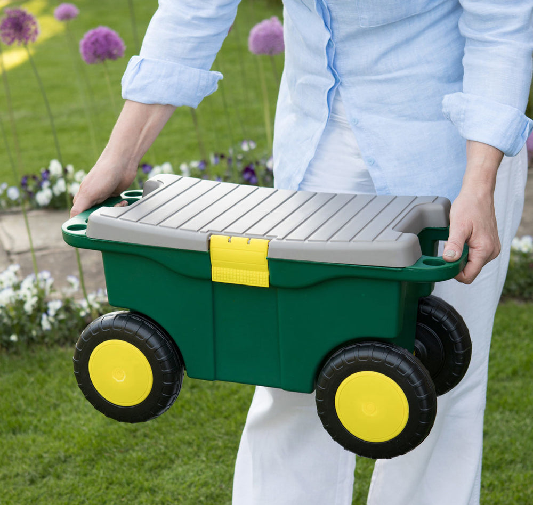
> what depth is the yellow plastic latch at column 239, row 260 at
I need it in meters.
From the lens, the yellow plastic latch at column 239, row 260 is about 1.439 m away.
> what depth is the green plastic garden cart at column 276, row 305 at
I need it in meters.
From the lens, the green plastic garden cart at column 276, row 305 is about 1.480 m away.
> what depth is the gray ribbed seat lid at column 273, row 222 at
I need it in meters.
From the lens, the gray ribbed seat lid at column 273, row 222 is about 1.485 m away.
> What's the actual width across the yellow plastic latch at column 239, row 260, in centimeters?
From the image, the width of the yellow plastic latch at column 239, row 260 is estimated at 7.8 cm.
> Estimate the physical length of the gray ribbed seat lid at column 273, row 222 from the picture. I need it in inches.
At its longest, the gray ribbed seat lid at column 273, row 222 measures roughly 18.1 in.
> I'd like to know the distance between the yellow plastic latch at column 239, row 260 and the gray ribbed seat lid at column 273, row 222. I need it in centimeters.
The yellow plastic latch at column 239, row 260 and the gray ribbed seat lid at column 273, row 222 sit about 8.0 cm from each other.
